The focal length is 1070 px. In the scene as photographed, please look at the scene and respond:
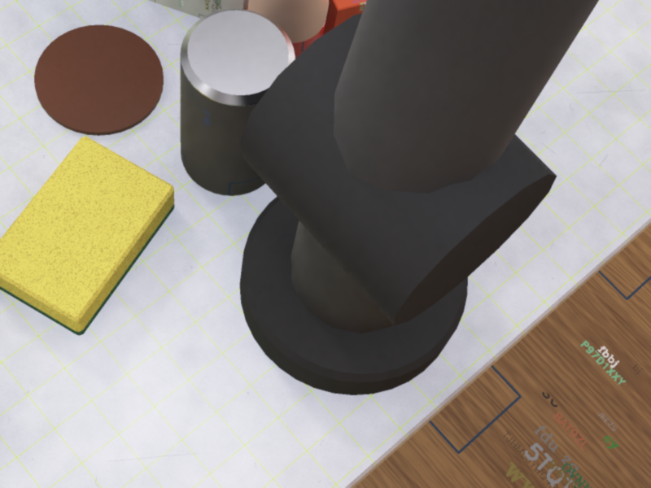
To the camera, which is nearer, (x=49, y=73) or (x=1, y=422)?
(x=1, y=422)

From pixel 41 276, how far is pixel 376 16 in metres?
0.310

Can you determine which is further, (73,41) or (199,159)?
(73,41)

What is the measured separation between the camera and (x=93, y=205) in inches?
26.22

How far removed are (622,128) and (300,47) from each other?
248mm

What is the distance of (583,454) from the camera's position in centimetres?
137.3

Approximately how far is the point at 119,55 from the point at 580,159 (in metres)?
0.331

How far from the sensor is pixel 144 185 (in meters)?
0.676

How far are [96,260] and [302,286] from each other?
0.418 feet

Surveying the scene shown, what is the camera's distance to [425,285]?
505 mm

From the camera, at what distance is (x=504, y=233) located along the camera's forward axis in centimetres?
55.1

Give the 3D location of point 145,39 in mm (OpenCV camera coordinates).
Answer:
(-127, -144, 754)

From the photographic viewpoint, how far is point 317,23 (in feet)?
2.214

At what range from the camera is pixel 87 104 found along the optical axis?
723mm

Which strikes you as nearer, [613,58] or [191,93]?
[191,93]

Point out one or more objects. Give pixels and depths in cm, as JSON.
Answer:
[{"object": "coaster", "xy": [98, 80], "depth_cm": 73.2}, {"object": "can", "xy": [226, 93], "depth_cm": 60.2}, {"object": "sponge", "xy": [82, 234], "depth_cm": 65.7}]

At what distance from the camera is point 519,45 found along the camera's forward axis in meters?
0.392

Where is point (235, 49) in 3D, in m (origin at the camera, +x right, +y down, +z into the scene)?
(-0.052, -0.112, 0.615)
